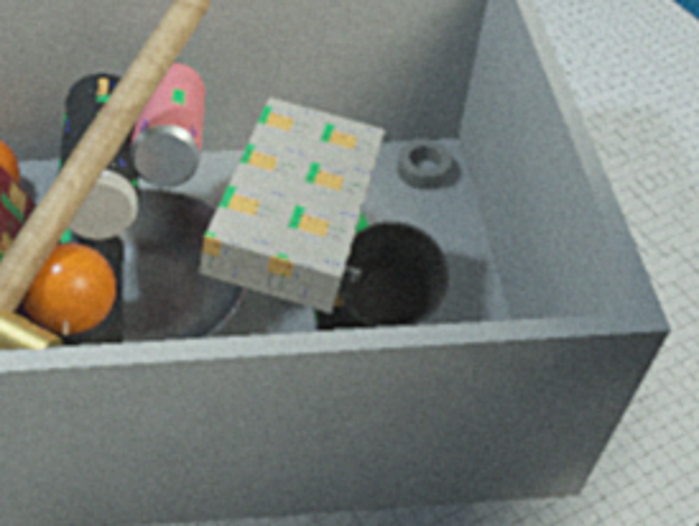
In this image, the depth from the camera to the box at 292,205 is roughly 69.0 cm.
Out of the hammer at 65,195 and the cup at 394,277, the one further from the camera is the cup.
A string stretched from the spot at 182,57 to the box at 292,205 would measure 25.2 cm.
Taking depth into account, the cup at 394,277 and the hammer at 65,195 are 28.3 cm apart.
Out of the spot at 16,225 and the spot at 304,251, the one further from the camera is the spot at 16,225.
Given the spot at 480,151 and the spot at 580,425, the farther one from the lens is the spot at 480,151.
